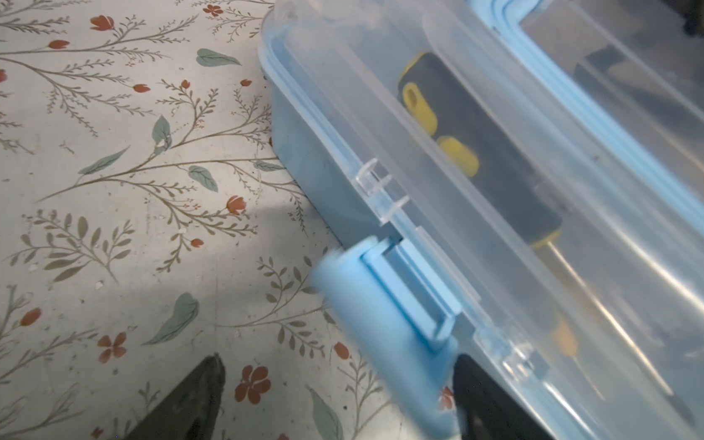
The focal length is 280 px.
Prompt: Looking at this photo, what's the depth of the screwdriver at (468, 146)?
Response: 4.0in.

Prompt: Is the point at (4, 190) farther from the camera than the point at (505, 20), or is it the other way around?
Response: The point at (4, 190).

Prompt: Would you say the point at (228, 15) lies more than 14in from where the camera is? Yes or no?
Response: No.

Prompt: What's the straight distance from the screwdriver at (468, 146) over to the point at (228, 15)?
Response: 9.6in.

